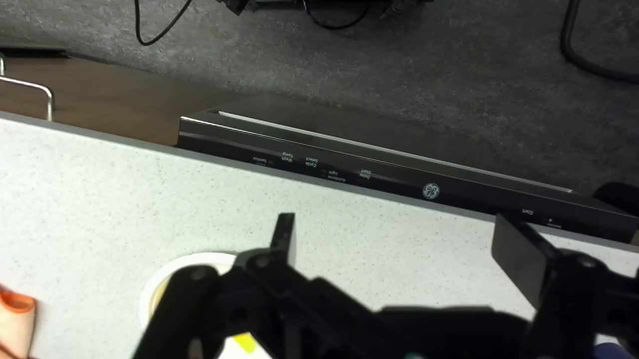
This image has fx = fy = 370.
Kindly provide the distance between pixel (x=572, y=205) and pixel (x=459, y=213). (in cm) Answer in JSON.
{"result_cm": 16.5}
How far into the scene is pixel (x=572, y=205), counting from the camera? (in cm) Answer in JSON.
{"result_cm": 45.5}
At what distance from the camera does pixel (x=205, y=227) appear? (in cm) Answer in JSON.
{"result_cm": 41.2}
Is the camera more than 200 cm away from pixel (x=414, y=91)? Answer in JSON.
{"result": false}
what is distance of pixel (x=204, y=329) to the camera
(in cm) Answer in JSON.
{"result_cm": 9.0}
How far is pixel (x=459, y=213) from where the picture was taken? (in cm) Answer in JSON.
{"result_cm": 40.8}
